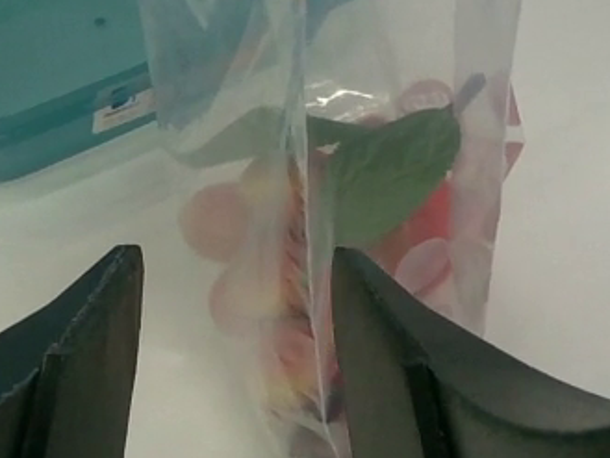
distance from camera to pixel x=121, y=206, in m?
0.44 m.
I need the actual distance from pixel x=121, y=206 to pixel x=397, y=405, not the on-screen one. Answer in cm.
37 cm.
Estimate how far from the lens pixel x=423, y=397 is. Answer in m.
0.08 m.
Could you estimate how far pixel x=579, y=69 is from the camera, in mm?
581 mm.
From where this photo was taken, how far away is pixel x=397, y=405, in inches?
4 in.
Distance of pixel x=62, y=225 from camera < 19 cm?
No.
